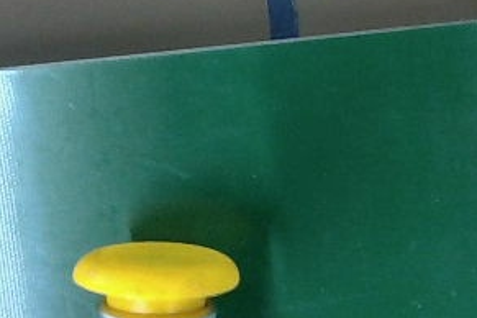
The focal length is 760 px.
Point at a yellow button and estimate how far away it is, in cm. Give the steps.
Position in the image: (146, 279)
Endpoints: (74, 280), (238, 280)
Apparent size = 238 - 74 = 164 px
Real size: about 4.1 cm
Distance from the camera = focal length * real size / apparent size = 760 * 4.1 / 164 = 19.0 cm
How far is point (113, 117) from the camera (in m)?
0.202
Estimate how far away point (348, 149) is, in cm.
20.1
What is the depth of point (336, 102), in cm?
20.0
